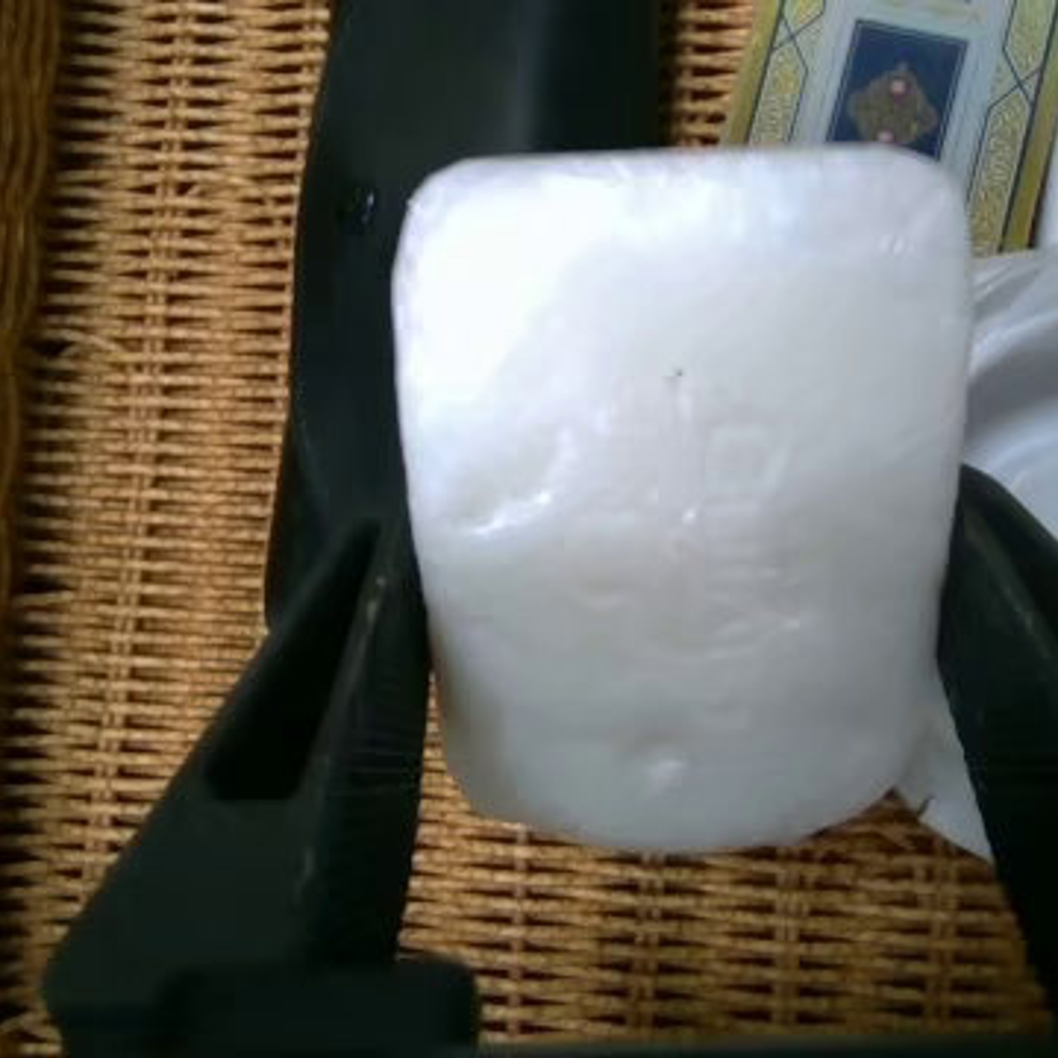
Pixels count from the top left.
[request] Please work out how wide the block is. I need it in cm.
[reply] 6.0 centimeters
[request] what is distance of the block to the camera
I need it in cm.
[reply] 9.8 centimeters
